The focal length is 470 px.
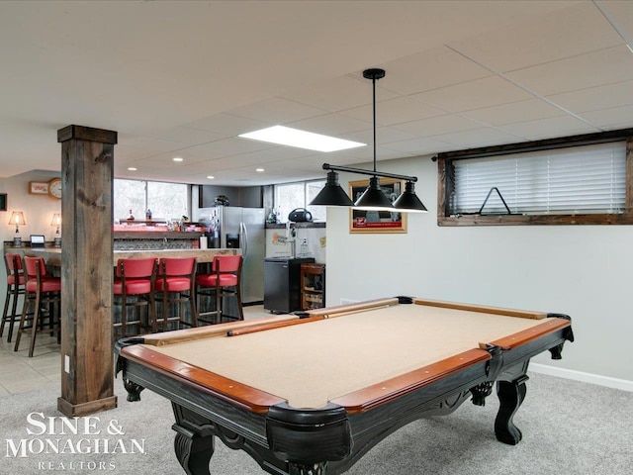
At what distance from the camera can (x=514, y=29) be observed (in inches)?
80.3

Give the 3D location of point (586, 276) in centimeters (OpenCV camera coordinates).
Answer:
(248, 36, 429)

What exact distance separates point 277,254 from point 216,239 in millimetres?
1151

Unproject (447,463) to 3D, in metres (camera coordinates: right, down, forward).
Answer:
(0.78, 1.34, 2.76)

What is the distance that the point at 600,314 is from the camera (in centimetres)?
421

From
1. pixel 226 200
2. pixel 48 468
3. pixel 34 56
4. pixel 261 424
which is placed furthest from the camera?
pixel 226 200

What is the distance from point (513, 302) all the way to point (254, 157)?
126 inches

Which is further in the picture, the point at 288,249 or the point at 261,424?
the point at 288,249

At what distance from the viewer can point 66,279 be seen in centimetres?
339

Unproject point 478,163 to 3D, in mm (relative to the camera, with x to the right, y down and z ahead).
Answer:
(1767, -805, 5094)

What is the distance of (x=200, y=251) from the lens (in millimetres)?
5953

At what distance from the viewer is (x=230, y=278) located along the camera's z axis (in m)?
5.79

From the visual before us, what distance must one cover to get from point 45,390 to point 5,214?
3.87 m

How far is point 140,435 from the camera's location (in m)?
3.10

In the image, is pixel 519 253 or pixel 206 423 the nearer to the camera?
pixel 206 423

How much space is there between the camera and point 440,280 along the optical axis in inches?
208

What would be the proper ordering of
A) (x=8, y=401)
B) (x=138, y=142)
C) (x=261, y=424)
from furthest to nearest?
(x=138, y=142) → (x=8, y=401) → (x=261, y=424)

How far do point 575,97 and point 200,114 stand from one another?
7.99ft

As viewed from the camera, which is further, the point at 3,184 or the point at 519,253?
the point at 3,184

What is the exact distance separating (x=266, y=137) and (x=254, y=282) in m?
4.67

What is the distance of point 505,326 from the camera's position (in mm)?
3004

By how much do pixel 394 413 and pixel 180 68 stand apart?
5.73 ft

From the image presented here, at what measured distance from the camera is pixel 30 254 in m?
5.94
